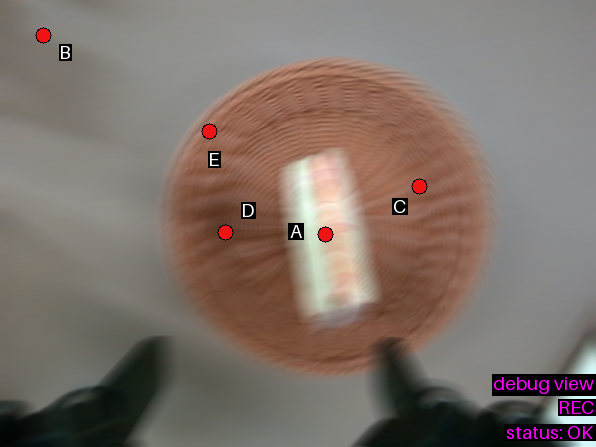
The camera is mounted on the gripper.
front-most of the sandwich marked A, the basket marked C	the sandwich
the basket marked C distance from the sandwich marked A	5.0 inches
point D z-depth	15.0 inches
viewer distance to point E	12.5 inches
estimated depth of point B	14.2 inches
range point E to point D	4.3 inches
